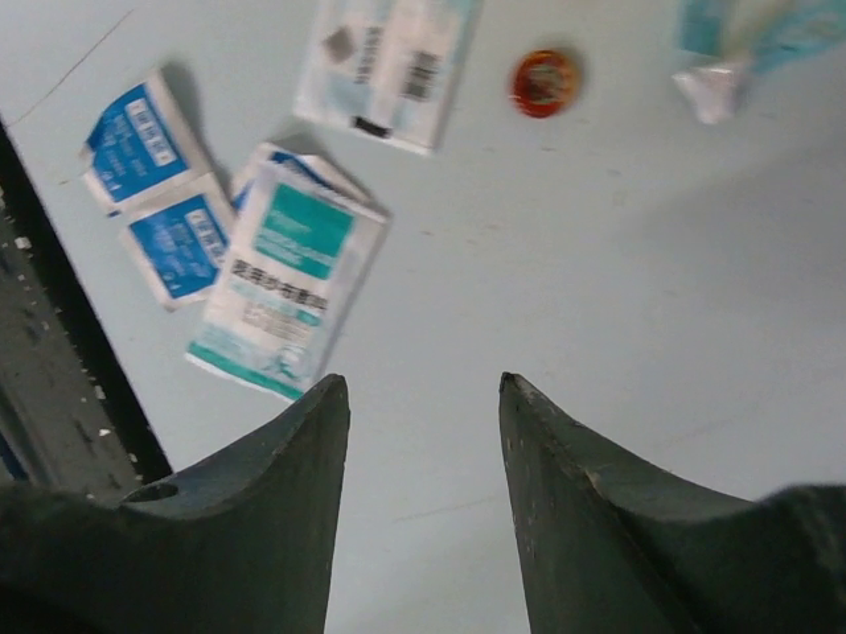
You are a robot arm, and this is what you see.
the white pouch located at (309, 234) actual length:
9.9 centimeters
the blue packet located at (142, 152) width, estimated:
4.8 centimeters
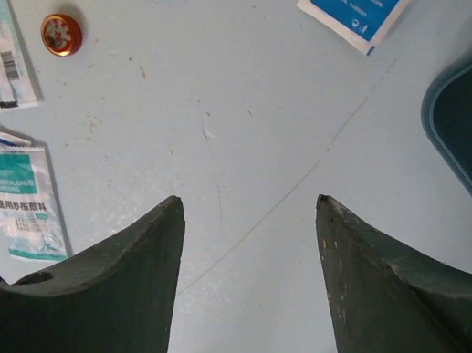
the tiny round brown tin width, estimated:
2.6 centimeters
